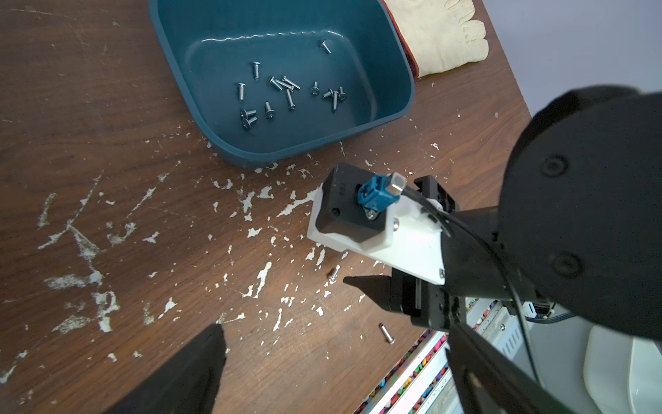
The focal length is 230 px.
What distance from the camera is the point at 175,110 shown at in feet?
0.738

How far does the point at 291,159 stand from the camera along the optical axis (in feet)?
0.877

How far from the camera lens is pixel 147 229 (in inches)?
7.93

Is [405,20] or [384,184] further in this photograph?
[405,20]

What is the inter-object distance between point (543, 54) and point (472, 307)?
0.522 m

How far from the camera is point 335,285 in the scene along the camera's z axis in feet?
0.876

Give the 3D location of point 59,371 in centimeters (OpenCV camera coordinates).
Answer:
(-19.8, 11.3, 16.8)

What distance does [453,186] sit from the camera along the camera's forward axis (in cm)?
37.8

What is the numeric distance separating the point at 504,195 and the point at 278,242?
0.710ft

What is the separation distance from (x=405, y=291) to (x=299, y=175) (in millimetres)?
169

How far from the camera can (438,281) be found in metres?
0.137

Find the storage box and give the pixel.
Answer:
(229,147)

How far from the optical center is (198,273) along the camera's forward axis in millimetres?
213

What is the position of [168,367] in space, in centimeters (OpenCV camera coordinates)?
(-4.9, 4.5, 6.8)

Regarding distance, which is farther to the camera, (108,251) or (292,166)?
(292,166)

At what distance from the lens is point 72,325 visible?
174mm
